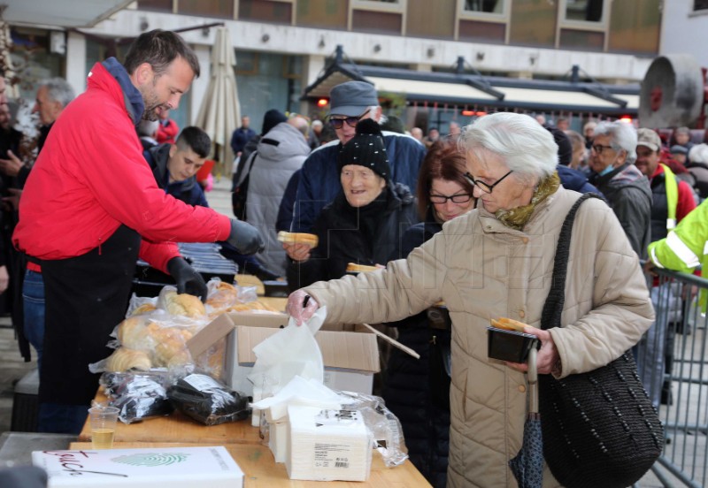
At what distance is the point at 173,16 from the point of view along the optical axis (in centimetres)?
2097

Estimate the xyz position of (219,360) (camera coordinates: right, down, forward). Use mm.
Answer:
(-453, 393, 2818)

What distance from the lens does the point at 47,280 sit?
301 cm

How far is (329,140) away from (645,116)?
3132 mm

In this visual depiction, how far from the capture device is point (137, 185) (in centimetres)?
278

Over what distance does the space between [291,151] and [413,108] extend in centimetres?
953

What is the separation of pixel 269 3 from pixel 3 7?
17.2 meters

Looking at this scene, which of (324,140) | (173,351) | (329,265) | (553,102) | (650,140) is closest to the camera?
(173,351)

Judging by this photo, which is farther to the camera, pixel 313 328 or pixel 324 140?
pixel 324 140

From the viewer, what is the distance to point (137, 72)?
119 inches

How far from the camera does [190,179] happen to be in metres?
5.05

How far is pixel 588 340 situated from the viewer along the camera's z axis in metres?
2.26

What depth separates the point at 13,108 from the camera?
684 centimetres

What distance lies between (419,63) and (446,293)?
21151 millimetres

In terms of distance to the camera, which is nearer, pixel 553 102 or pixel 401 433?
pixel 401 433

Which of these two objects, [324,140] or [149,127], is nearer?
[149,127]

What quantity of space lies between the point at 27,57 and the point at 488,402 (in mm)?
6192

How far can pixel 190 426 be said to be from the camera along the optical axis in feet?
8.13

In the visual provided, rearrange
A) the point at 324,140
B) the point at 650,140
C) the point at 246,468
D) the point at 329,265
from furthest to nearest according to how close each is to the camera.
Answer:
1. the point at 324,140
2. the point at 650,140
3. the point at 329,265
4. the point at 246,468

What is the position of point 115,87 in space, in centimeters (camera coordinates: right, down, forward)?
(-84, -55, 293)

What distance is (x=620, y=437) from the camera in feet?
7.43

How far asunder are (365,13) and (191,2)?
4.79m

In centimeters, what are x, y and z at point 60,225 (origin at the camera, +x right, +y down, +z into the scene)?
(-102, -6, 290)
